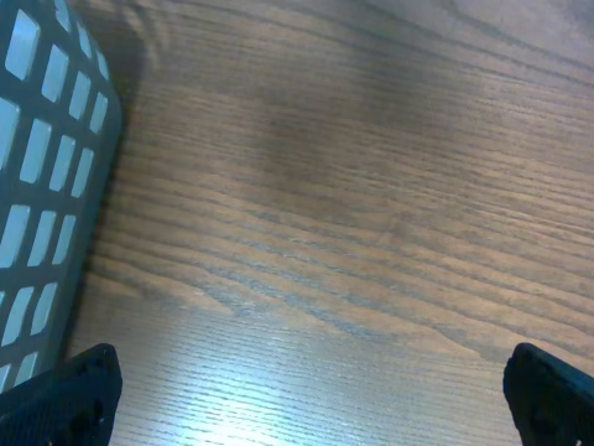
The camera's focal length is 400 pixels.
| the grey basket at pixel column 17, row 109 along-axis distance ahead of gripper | 8 centimetres |
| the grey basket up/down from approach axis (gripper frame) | up: 5 centimetres |
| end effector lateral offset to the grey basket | left: 11 centimetres |
